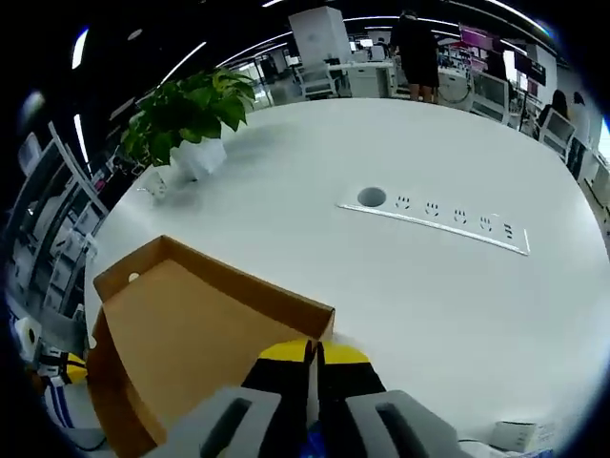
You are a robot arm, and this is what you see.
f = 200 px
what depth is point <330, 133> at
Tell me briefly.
Estimated at 44.0 centimeters.
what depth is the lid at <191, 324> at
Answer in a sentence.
I'd estimate 18.3 centimeters.
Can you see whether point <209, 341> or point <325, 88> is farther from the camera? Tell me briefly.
Looks like point <325, 88>.
